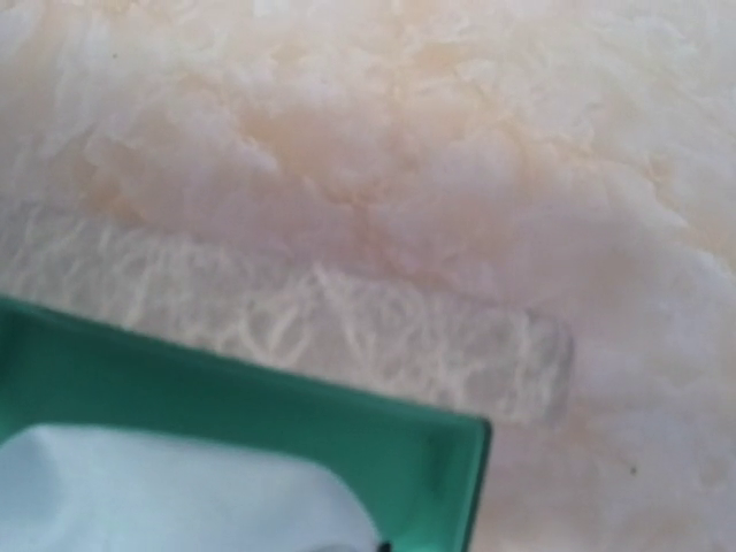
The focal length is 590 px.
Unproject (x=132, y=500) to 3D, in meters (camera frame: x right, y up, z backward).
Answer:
(-0.041, -0.040, -0.098)

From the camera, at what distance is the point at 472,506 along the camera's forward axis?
0.152m

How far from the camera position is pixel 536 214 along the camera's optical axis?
0.175m

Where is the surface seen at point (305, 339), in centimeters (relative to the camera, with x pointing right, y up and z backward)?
(-0.8, -0.9, -8.5)

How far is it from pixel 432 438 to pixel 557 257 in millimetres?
65

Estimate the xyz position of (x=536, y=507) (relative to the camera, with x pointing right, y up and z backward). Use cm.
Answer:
(4.8, -6.4, -15.3)

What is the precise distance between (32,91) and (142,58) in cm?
4.5

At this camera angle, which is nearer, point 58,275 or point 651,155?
point 58,275

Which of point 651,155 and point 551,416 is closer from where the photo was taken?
point 551,416

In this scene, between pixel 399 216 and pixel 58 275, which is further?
pixel 399 216

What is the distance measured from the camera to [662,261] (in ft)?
0.555

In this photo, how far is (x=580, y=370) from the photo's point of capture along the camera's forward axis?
0.163m

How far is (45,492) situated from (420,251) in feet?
0.388

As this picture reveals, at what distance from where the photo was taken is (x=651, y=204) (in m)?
0.174

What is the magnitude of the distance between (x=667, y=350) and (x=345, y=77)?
5.28 inches

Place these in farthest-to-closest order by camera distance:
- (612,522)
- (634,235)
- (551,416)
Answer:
(634,235)
(612,522)
(551,416)

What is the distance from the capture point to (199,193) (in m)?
0.183

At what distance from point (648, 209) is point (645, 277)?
0.073 feet

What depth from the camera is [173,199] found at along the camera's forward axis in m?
0.183

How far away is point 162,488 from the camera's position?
0.324ft

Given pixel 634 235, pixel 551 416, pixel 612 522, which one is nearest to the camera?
pixel 551 416

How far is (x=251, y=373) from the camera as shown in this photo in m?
0.167

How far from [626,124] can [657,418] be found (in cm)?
9.5
